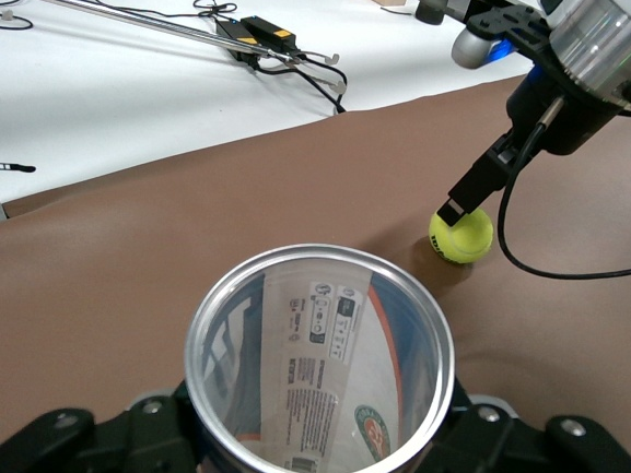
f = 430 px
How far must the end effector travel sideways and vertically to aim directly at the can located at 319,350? Move 0.3 centimetres to the left and 0.9 centimetres up to align with the can located at 319,350.
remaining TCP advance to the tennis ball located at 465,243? 27.7 centimetres or so.
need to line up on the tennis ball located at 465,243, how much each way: Shift 12.6 centimetres to the right and 1.5 centimetres up.
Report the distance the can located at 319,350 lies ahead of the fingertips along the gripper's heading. 0.8 centimetres.
